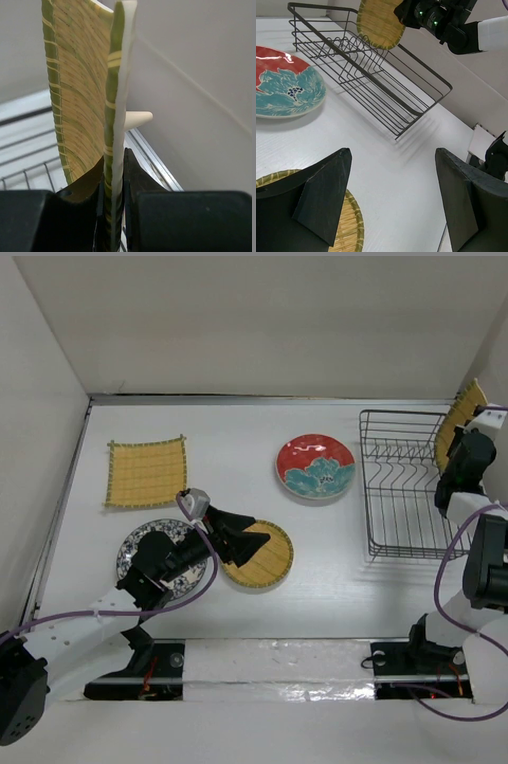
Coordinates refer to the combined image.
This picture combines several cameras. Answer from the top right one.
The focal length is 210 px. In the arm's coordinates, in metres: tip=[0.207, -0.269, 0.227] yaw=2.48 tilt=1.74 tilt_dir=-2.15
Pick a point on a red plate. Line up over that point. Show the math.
Red plate: pixel (275, 81)
Spot straight below the gripper: (325, 250)
Gap right in the image ≈ -0.186 m
Gap up in the image ≈ 0.285 m
Image right, in the arm's axes = (cos(yaw), sin(yaw)) = (cos(2.48), sin(2.48)) = (-0.789, 0.614)
Image up, in the arm's axes = (-sin(yaw), cos(yaw)) = (-0.614, -0.789)
Move = gap right × image right + gap up × image up = -0.186 × (-0.789, 0.614) + 0.285 × (-0.614, -0.789) = (-0.028, -0.339) m
Target = tip + move = (0.207, -0.269) + (-0.028, -0.339) = (0.179, -0.608) m
Distance to move = √((-0.028)² + (-0.339)²) = 0.340 m
Lined up before moving (within 0.02 m)? 0.340 ≥ 0.02, so no
